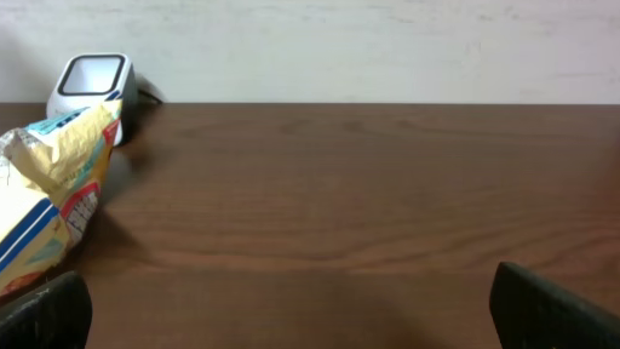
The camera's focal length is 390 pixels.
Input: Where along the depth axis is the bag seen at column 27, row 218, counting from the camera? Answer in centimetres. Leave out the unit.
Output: 25.9
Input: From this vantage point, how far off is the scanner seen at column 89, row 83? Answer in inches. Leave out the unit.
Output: 18.6
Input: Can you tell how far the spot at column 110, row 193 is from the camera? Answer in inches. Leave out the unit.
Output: 15.7
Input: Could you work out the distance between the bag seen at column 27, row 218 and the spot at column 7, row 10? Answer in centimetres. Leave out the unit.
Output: 42.8
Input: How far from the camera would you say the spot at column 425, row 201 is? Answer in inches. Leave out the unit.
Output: 15.8
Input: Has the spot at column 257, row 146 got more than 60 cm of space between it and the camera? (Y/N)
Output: N
